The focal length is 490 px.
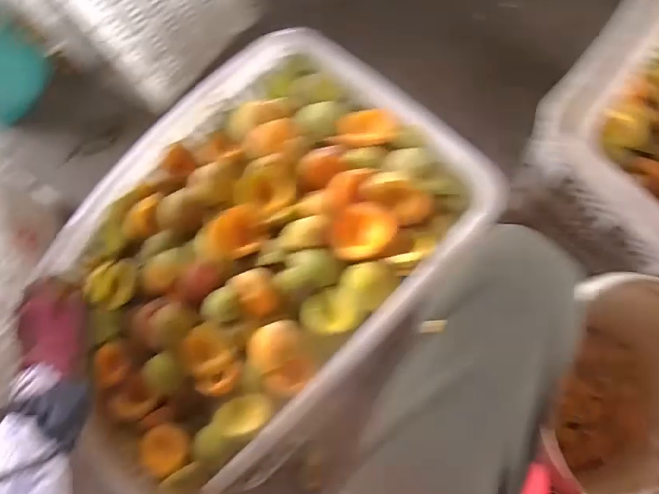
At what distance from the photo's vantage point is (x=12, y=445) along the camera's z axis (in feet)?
1.024

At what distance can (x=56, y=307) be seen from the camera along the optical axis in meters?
0.474

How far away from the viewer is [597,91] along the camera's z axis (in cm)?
46.1

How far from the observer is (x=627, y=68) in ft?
1.425

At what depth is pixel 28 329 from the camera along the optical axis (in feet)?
1.478

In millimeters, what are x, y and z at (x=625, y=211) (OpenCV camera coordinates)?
(313, -53, 456)

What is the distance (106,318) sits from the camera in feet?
1.670

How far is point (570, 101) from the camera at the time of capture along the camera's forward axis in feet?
1.601

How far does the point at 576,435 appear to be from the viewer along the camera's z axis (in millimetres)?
609

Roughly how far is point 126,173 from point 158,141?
5.3cm

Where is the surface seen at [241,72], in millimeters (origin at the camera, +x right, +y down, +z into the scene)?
(-114, -224, 582)

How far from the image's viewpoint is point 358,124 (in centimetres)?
52.6

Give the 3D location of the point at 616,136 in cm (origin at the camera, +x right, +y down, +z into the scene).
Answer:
(29.1, -13.2, 44.0)
